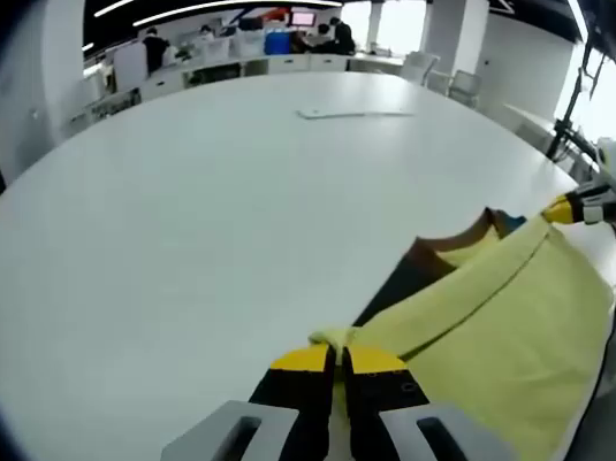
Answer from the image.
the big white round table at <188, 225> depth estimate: 0.209 m
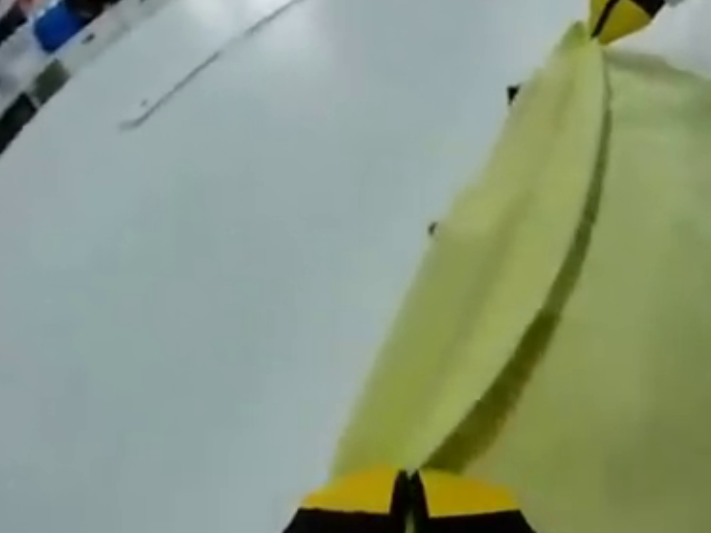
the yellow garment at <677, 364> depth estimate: 0.114 m
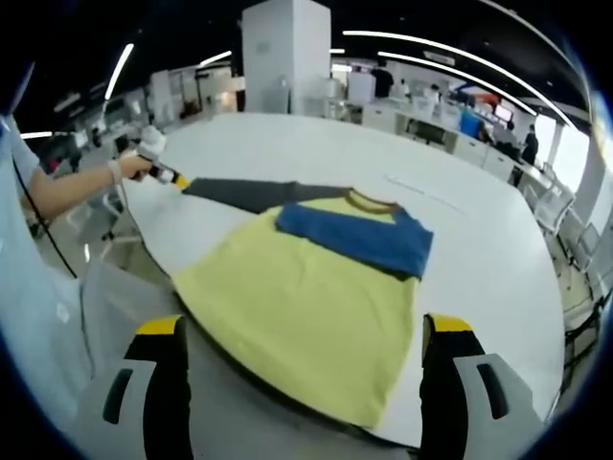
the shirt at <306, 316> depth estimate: 0.262 m
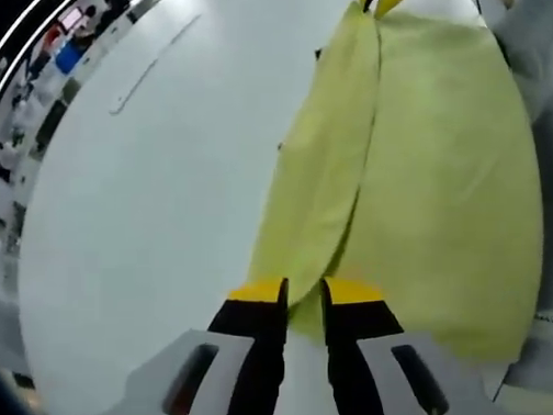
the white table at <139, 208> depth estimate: 0.221 m
